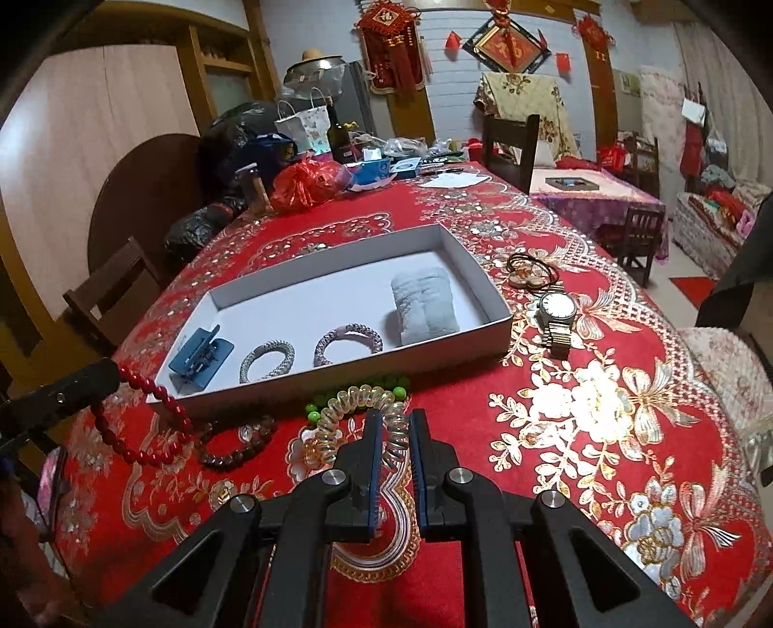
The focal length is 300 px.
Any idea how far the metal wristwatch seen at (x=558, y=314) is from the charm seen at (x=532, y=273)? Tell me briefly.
0.085 meters
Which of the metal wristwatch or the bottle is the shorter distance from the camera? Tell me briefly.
The metal wristwatch, I think.
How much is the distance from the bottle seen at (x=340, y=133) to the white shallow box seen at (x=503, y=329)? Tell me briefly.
roughly 0.987 meters
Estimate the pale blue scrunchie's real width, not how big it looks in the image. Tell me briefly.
Close to 0.047 meters.
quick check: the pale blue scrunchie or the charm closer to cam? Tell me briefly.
The pale blue scrunchie is closer to the camera.
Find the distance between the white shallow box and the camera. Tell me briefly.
The depth is 0.205 meters.
